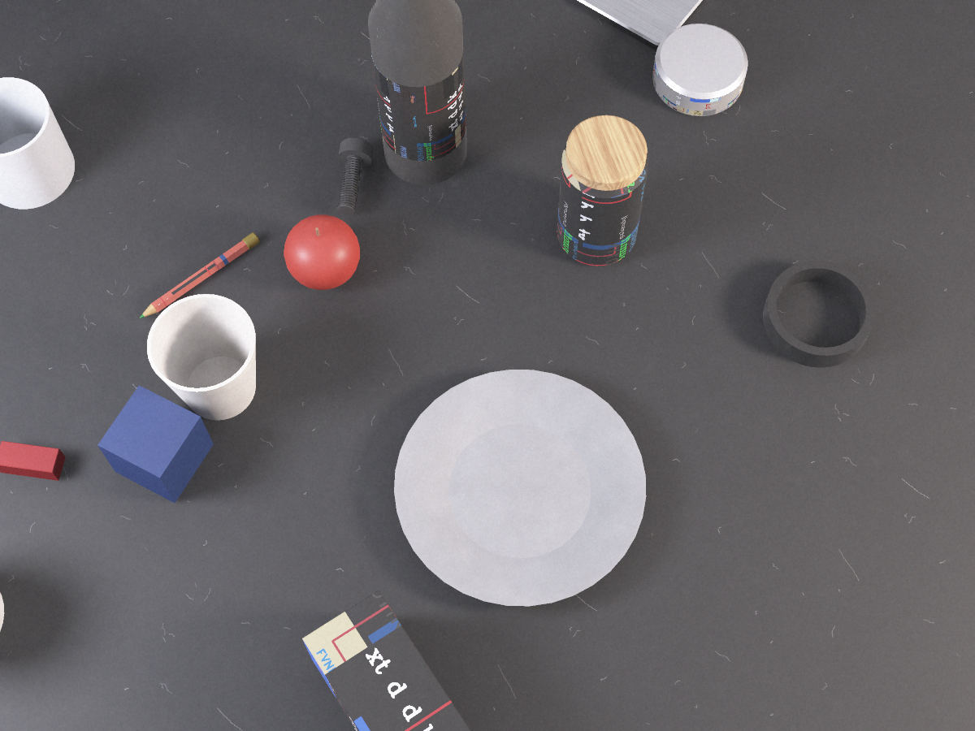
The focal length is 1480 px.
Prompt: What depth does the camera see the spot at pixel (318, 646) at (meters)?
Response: 1.09

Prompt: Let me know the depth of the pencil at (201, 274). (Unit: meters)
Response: 1.29

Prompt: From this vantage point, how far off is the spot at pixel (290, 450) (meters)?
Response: 1.23

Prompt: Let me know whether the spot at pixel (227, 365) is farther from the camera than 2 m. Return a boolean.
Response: false

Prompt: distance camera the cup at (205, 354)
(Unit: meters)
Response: 1.26

